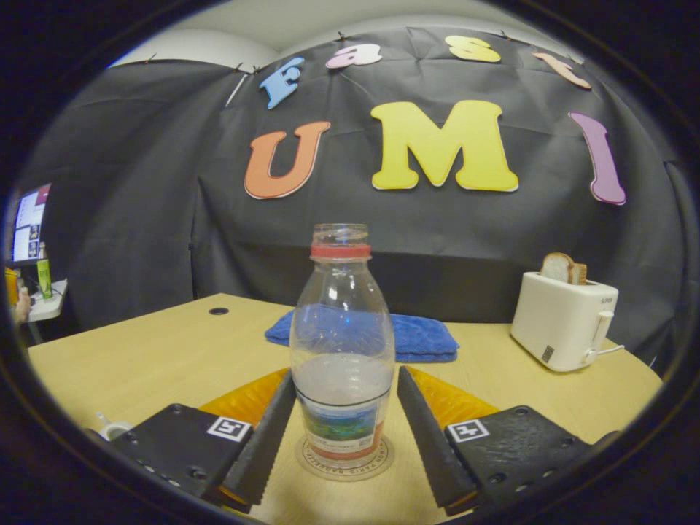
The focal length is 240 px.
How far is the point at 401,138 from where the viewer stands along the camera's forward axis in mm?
526

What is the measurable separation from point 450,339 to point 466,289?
0.168 m

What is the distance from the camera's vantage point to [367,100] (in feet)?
1.834

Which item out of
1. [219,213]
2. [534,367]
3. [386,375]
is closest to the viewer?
[386,375]

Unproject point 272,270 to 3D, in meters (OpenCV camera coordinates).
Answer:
(-0.242, 0.029, 0.705)

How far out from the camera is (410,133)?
1.690ft

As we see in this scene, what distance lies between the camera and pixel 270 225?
690 millimetres

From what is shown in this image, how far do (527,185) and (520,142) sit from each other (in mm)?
133

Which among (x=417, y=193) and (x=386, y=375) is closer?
(x=386, y=375)

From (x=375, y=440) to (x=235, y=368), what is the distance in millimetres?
277

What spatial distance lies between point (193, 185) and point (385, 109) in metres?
0.860

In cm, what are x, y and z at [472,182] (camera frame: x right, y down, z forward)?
(28.0, -21.0, 46.1)

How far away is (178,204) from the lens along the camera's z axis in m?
0.781

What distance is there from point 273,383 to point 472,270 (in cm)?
49.3

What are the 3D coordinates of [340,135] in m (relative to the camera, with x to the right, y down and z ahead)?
(-0.027, -0.427, 0.603)

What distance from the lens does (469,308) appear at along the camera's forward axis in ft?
1.672

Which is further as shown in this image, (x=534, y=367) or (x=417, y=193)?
(x=417, y=193)

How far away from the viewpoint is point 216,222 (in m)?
0.811

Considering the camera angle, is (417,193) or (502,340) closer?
(502,340)

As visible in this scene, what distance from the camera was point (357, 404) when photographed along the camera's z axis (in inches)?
4.15

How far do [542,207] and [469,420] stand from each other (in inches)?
21.20

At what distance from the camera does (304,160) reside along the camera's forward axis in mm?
651

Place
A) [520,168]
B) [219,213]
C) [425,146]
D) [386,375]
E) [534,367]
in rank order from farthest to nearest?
1. [219,213]
2. [425,146]
3. [520,168]
4. [534,367]
5. [386,375]
